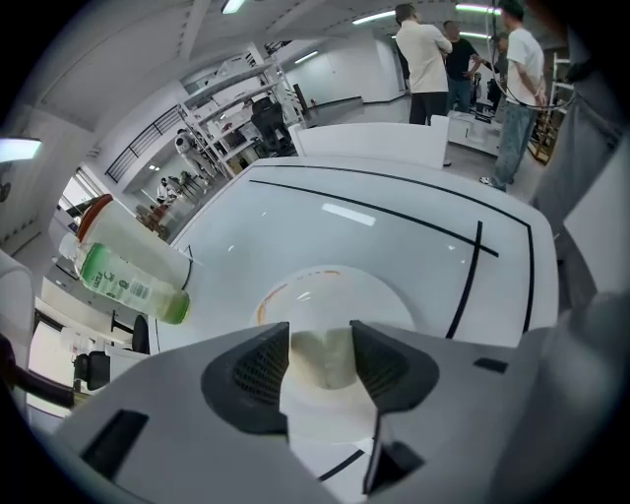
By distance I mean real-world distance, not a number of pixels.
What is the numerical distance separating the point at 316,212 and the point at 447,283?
176mm

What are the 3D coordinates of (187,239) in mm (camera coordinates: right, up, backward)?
(-372, 36, -346)

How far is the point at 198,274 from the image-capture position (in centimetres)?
23.8

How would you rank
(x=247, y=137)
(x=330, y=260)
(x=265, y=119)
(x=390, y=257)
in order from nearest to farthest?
1. (x=390, y=257)
2. (x=330, y=260)
3. (x=265, y=119)
4. (x=247, y=137)

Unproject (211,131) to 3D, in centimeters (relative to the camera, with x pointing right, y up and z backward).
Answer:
(-180.2, 205.2, -177.7)

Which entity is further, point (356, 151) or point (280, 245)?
point (356, 151)

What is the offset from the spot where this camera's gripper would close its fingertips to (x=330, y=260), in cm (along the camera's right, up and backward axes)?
(0.5, 4.5, -4.9)

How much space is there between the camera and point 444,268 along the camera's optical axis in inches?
4.29

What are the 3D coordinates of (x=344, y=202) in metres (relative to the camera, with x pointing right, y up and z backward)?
(0.037, 0.070, -0.200)

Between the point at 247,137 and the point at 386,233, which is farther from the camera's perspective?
the point at 247,137

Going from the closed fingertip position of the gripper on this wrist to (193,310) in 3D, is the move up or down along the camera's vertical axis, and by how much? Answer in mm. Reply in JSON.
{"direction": "down", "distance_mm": 42}

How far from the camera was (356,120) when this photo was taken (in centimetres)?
304.6

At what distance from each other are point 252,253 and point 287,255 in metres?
0.066

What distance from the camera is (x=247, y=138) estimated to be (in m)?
2.206

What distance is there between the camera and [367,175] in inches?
8.50

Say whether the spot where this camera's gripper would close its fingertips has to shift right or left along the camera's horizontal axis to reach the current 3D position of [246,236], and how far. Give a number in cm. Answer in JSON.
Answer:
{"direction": "left", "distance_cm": 13.0}

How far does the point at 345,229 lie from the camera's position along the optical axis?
174 millimetres

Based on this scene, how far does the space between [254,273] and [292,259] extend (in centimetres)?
5.9

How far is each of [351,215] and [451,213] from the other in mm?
119

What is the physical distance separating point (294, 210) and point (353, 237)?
11.4cm

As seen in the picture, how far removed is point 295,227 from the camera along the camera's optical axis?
20.6 cm

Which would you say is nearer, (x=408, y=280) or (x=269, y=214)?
(x=408, y=280)

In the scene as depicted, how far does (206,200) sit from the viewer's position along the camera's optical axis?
2.589 metres

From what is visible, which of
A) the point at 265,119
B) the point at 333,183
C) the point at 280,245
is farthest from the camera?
the point at 265,119

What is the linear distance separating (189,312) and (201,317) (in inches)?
1.69

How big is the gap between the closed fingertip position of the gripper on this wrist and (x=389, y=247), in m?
0.092

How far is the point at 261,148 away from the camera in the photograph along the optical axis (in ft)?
7.638
